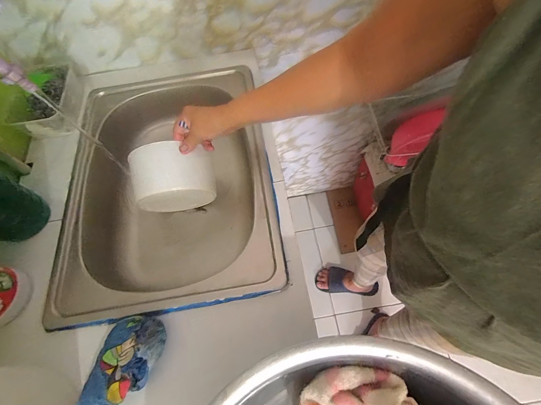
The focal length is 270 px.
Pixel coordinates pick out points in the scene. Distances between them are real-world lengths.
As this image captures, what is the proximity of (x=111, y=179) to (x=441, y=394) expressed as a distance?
26.08 inches

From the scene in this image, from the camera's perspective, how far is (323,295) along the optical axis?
3.855 feet

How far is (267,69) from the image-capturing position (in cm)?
72.2

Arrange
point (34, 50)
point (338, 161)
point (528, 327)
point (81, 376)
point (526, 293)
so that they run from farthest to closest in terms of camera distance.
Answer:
point (338, 161) → point (34, 50) → point (81, 376) → point (528, 327) → point (526, 293)

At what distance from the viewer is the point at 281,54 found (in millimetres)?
697

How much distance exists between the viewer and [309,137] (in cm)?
101.9

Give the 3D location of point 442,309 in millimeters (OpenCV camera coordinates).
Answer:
(250, 156, 390)

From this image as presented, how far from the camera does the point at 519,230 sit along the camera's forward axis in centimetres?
18.6

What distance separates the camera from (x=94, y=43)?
0.61m

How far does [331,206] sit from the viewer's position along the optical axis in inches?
53.11

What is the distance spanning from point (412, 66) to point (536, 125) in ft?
0.57

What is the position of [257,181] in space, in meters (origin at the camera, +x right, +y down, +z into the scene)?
(-0.024, -0.040, 0.497)

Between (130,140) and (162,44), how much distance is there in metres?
0.23

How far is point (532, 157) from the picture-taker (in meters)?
0.16

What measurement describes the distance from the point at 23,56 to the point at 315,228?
1147 mm

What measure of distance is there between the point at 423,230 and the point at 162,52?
66.3 centimetres

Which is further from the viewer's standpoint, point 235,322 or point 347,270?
point 347,270

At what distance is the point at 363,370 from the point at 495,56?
298 millimetres

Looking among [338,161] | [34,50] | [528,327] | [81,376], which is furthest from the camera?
[338,161]

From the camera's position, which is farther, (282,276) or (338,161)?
(338,161)

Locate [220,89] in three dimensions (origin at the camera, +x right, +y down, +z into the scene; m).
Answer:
(-0.117, -0.265, 0.629)

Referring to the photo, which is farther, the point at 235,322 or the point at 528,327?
the point at 235,322

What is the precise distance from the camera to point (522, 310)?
221 mm
